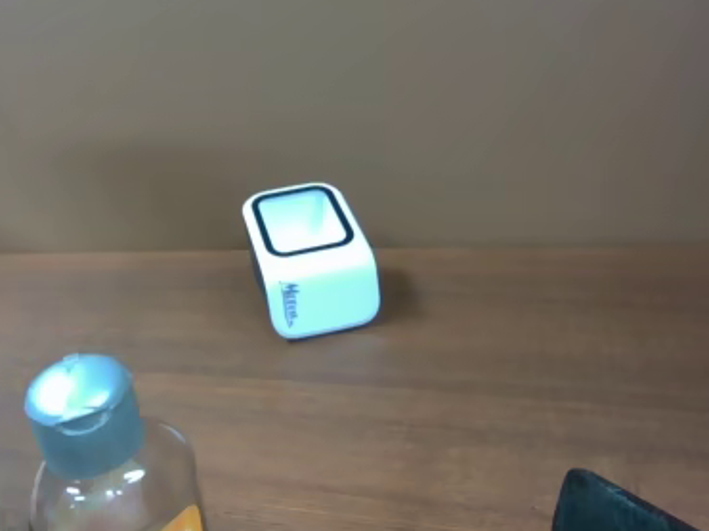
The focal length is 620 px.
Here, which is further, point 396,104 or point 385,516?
point 396,104

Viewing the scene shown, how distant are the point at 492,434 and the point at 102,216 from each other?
1.620 feet

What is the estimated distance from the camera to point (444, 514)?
0.332 meters

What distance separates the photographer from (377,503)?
13.42 inches

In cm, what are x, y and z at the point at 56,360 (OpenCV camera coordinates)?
(-25.0, 8.0, 48.9)

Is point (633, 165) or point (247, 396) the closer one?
point (247, 396)

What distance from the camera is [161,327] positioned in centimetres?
52.6

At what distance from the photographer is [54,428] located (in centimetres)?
16.1

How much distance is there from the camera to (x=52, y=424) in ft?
0.528

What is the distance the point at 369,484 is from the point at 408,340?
152 mm

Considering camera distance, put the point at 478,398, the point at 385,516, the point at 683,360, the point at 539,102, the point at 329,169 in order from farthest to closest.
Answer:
the point at 329,169 → the point at 539,102 → the point at 683,360 → the point at 478,398 → the point at 385,516

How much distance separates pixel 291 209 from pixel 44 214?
13.48 inches

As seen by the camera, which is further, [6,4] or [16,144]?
[16,144]

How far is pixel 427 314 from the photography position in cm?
52.1

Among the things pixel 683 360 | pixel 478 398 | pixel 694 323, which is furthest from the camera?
pixel 694 323

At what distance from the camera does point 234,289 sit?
583mm

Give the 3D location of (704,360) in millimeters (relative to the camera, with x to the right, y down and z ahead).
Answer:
(227, 63, 447)

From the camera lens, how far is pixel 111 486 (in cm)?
17.3

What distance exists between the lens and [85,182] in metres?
0.658

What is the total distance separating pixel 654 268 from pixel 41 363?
0.525 m

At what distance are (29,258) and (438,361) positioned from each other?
507mm

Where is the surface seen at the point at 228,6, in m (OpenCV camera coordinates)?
(-0.116, -0.238, 0.558)

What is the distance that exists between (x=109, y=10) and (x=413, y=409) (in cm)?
46.3
